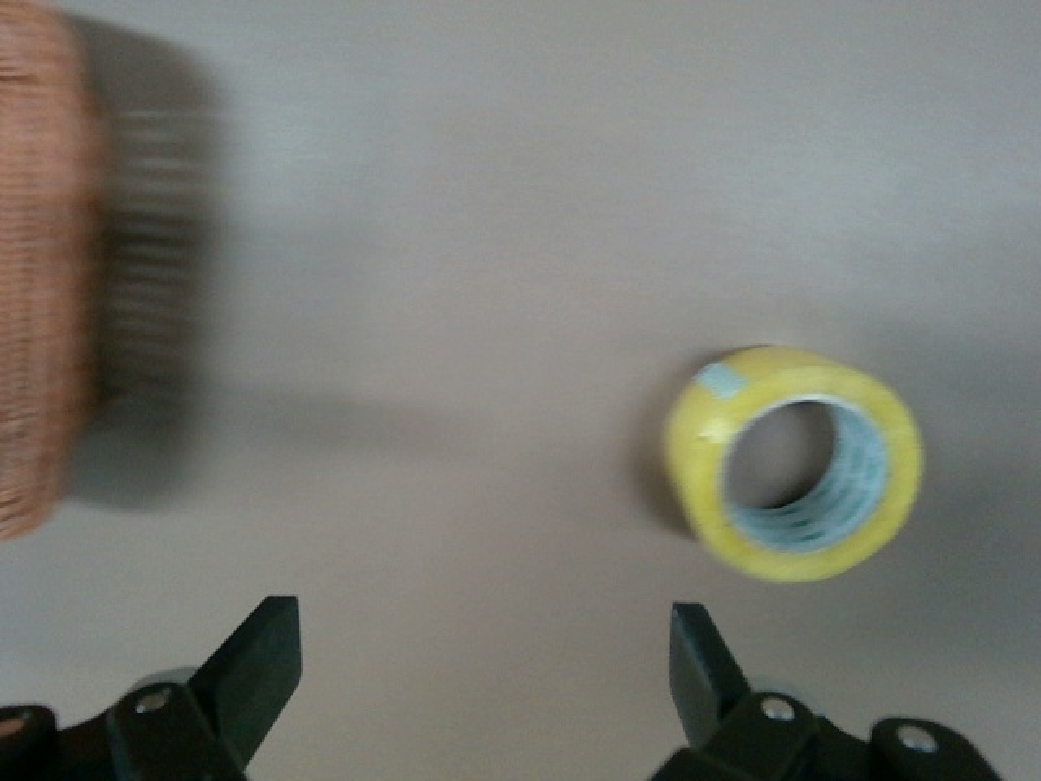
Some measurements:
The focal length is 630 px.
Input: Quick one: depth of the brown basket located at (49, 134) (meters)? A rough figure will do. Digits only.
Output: 0.25
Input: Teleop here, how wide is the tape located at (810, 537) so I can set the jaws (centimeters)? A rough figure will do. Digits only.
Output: 12
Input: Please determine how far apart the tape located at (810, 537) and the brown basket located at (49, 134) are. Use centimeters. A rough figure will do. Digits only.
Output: 38
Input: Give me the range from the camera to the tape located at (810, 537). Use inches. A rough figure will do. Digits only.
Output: 12
